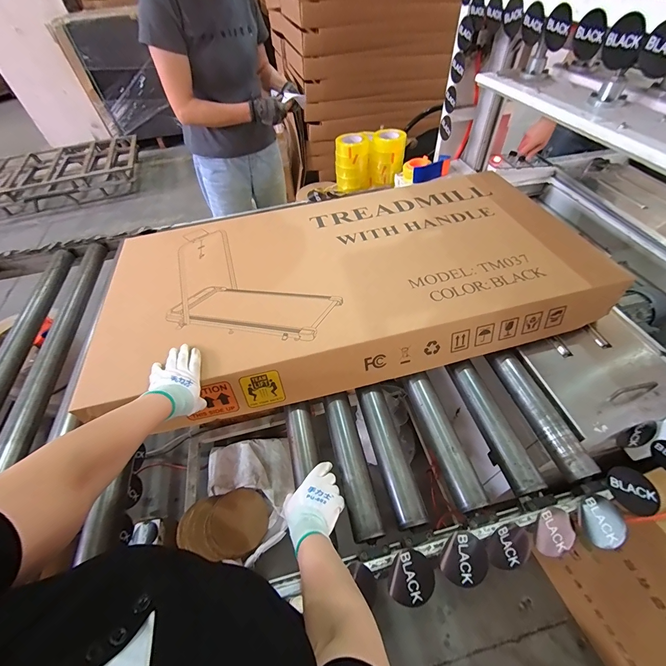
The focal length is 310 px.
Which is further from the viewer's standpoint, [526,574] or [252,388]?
[526,574]

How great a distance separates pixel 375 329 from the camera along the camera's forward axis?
2.101ft

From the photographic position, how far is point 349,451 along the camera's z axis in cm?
61.9

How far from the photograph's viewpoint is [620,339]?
744 millimetres

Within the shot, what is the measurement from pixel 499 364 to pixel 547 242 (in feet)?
1.123

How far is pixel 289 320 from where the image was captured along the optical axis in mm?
672

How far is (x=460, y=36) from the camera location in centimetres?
98.0

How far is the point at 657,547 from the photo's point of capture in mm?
644

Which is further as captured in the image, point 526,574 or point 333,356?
point 526,574

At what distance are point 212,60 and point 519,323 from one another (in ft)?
4.005

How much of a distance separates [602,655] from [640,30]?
58.22 inches

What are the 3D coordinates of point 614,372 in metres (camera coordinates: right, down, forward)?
(0.623, 0.086, 0.693)

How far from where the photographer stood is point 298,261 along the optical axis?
81.6 centimetres

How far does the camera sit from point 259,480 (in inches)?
46.46

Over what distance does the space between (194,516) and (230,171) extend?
1304 mm

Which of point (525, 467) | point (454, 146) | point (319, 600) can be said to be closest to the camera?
point (319, 600)

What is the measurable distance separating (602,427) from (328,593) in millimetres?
602

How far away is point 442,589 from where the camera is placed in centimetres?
101.3

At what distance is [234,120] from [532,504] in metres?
1.392

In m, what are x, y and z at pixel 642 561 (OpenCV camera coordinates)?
(0.662, 0.488, 0.670)

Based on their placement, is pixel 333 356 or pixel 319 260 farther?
pixel 319 260

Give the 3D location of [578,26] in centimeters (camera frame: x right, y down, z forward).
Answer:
(50.2, -62.6, 63.9)

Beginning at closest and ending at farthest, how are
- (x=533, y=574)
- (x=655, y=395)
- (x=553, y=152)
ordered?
(x=655, y=395), (x=533, y=574), (x=553, y=152)
